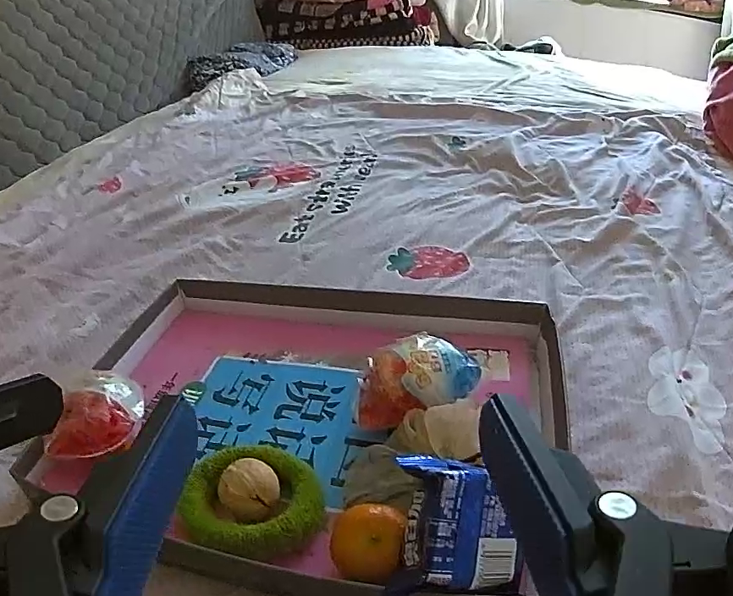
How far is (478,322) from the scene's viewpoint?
1.234 feet

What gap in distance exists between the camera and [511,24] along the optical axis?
94.09 inches

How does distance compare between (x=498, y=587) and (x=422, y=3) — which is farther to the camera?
(x=422, y=3)

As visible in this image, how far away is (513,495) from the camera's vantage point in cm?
9.5

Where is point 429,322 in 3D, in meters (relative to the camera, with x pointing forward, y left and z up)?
(0.385, -0.047, -0.018)

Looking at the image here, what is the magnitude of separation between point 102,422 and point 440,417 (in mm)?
188

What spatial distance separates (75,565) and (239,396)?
11.11 inches

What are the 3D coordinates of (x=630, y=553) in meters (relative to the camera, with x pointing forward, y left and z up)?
(0.065, -0.041, -0.039)

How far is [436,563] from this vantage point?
0.604ft

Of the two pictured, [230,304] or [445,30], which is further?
[445,30]

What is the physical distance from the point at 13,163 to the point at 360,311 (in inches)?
30.08

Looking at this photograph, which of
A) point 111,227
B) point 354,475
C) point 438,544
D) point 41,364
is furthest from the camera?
point 111,227

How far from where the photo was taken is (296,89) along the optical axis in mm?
1061

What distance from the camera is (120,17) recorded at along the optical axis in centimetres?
99.7

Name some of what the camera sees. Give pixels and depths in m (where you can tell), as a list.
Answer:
- shallow grey box (551, 353): 0.331 m
- blue snack packet (458, 531): 0.192 m
- green fuzzy ring (255, 522)

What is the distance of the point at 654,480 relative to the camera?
25.5 cm

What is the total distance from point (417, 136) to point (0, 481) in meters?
0.659

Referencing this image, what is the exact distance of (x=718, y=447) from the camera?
0.273 m
